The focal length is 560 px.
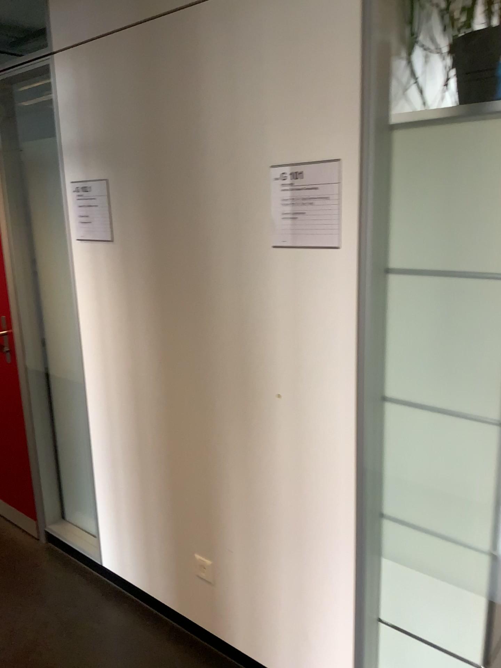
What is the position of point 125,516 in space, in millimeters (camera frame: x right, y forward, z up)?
(-508, 2279, -777)

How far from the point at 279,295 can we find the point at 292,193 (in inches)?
10.9

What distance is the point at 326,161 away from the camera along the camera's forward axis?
137 centimetres

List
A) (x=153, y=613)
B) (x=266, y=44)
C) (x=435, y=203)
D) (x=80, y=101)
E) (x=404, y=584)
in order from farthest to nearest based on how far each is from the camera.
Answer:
(x=153, y=613) > (x=80, y=101) > (x=404, y=584) > (x=266, y=44) > (x=435, y=203)

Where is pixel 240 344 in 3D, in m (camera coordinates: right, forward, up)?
(-0.03, 1.68, -0.05)

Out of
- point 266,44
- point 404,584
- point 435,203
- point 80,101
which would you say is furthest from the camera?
point 80,101

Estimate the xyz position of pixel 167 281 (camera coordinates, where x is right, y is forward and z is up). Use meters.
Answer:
(-0.27, 1.84, 0.15)

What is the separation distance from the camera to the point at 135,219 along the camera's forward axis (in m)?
1.88

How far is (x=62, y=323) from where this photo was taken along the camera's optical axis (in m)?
2.49

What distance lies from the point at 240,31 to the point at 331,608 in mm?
1630

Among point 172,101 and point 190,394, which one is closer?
point 172,101

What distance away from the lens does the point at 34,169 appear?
2379 millimetres

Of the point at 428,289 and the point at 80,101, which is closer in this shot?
the point at 428,289

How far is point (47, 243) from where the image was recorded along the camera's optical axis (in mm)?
2428

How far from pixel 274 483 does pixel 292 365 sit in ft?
1.28

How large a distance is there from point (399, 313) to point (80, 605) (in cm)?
184

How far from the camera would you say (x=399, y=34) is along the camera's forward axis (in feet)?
4.60

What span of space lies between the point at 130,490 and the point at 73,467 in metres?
0.61

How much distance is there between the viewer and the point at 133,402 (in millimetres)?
2094

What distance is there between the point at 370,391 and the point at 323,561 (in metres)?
0.55

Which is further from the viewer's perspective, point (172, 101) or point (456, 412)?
point (172, 101)

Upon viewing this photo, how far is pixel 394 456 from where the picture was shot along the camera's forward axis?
1518 mm

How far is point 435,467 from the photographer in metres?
1.45
